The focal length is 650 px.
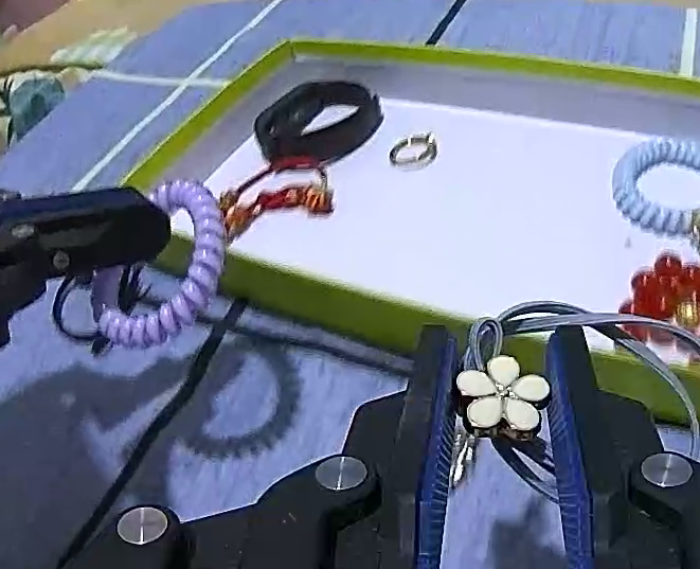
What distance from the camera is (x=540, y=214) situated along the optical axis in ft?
0.847

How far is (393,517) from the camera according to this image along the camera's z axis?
0.245 ft

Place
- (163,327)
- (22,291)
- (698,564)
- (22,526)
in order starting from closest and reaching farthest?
1. (698,564)
2. (22,291)
3. (163,327)
4. (22,526)

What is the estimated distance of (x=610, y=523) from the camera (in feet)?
0.223

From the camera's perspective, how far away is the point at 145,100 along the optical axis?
420 mm

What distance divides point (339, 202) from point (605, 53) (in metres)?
0.176

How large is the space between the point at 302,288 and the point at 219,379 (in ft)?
0.163

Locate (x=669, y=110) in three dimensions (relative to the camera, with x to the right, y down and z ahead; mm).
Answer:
(143, -77, 261)

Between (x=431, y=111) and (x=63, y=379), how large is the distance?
22.3 cm

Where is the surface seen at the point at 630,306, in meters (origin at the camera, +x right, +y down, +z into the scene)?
(0.094, 0.009, 0.207)

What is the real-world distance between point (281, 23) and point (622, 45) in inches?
9.81

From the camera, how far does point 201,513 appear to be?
0.207 m

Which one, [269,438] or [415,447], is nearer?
[415,447]

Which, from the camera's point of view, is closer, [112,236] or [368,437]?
[368,437]

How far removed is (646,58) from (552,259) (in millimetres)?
161

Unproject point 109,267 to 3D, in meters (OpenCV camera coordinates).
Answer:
(-0.072, -0.003, 0.184)

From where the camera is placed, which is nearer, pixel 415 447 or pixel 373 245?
pixel 415 447

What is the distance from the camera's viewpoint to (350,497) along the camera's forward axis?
0.076 meters

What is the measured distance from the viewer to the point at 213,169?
0.337 m

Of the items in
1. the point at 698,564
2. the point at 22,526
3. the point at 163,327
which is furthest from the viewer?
the point at 22,526

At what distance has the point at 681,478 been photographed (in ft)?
0.227

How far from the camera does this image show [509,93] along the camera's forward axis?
11.93 inches

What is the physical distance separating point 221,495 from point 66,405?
8.9cm
